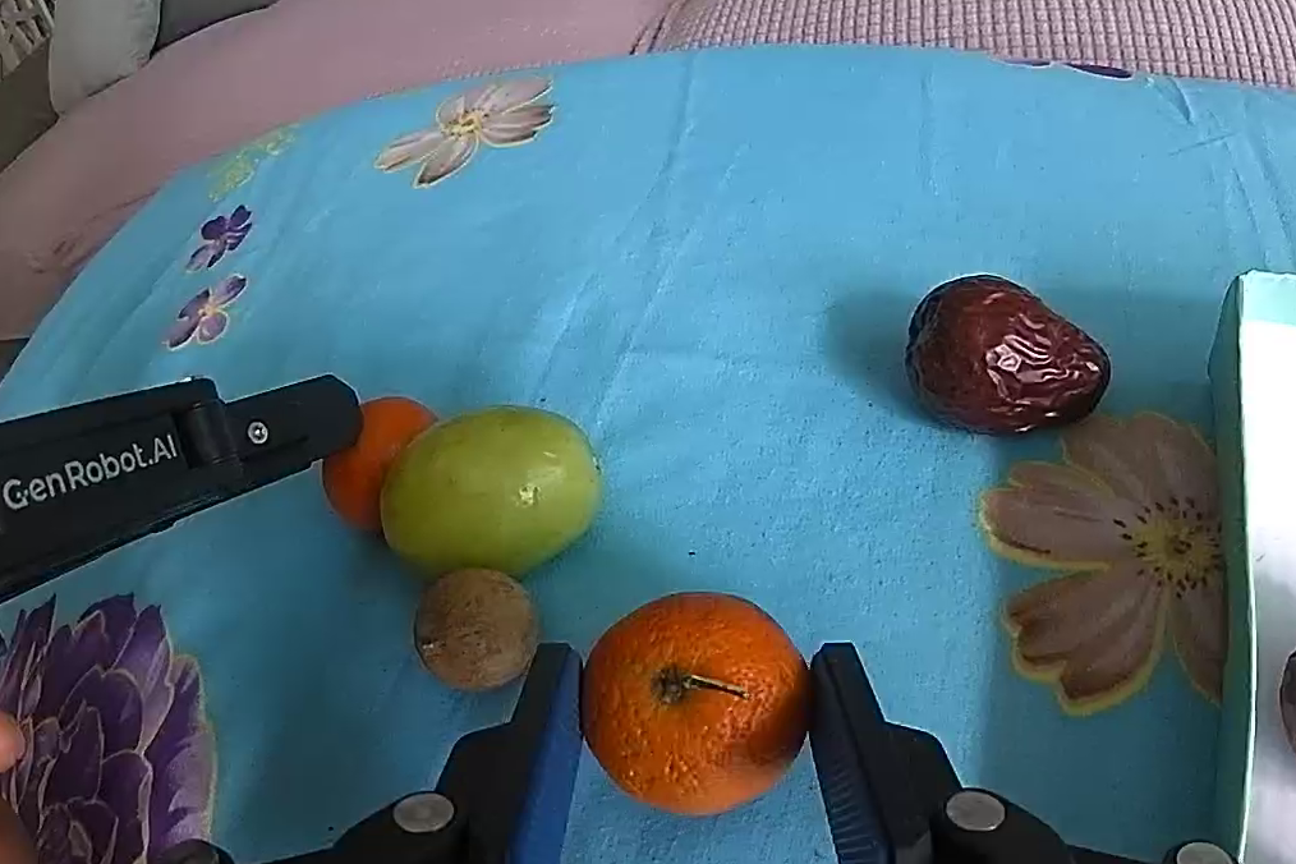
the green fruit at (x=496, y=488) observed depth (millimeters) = 159
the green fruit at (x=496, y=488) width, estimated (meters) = 0.035
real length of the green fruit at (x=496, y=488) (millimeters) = 48
